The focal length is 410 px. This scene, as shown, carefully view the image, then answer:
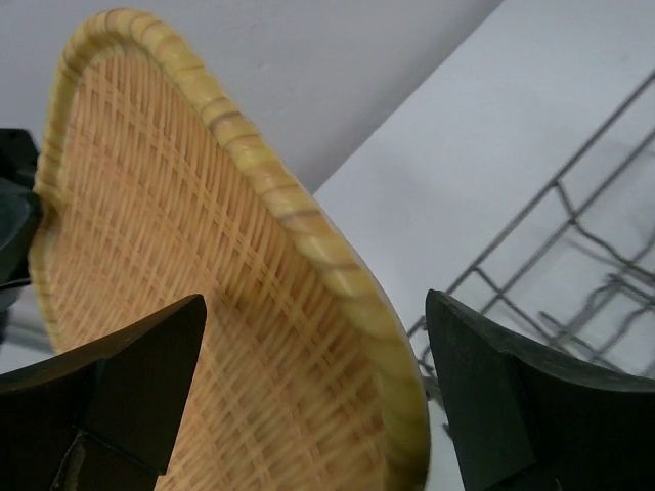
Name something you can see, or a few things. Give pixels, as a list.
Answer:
- rack wires (573, 246)

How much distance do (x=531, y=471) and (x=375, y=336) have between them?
0.038 m

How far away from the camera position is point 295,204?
9.5 cm

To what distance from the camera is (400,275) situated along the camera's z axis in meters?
0.465

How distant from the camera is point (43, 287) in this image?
212 millimetres

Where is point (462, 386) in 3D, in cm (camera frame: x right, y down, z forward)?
(3.6, 3.8, 11.1)

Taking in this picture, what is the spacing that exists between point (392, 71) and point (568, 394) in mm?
621

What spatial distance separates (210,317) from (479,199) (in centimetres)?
36.5

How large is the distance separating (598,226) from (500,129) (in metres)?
0.170

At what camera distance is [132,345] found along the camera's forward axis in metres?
0.095

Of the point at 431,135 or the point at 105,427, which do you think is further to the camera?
the point at 431,135

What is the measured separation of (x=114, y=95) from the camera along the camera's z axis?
155mm

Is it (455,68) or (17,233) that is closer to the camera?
(17,233)

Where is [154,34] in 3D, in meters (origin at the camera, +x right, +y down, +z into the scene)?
(-0.051, -0.063, 0.117)

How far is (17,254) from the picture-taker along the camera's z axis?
0.713 ft

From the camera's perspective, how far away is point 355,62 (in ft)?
1.921

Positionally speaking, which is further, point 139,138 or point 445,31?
point 445,31

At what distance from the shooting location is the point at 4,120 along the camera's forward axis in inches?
19.80
